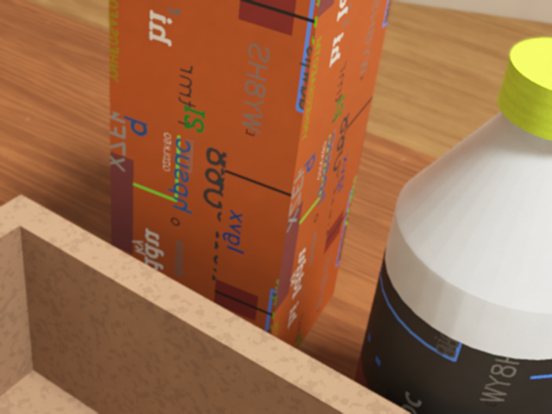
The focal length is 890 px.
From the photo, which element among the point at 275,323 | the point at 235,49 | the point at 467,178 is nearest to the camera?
the point at 467,178

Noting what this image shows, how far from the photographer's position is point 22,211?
30.3 cm

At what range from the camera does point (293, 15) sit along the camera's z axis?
0.806 ft

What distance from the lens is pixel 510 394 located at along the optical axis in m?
0.244

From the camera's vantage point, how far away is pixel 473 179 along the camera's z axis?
231mm

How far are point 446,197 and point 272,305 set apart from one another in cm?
9.5

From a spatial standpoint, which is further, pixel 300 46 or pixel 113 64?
pixel 113 64

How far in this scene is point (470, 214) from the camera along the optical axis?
22.9cm

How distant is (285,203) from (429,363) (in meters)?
0.070

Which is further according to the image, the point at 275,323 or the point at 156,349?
the point at 275,323

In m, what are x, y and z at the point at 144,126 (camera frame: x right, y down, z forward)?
(-0.043, -0.027, 0.292)

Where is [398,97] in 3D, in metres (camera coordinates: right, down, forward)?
(0.289, -0.260, 2.104)

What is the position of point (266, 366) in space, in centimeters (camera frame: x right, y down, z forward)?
(-0.3, 4.7, 26.0)

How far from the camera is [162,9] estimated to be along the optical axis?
26.4 centimetres

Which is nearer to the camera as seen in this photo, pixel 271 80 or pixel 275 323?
pixel 271 80

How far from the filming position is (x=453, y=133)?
2.001m

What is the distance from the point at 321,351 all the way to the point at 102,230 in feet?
0.395

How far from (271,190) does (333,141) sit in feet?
0.114

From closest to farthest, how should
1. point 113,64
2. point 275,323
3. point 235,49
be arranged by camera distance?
point 235,49, point 113,64, point 275,323

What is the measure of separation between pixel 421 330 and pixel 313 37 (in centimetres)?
8.7

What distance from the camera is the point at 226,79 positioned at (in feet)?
0.878

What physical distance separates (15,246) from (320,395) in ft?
0.388

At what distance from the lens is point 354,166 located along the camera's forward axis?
0.347 metres
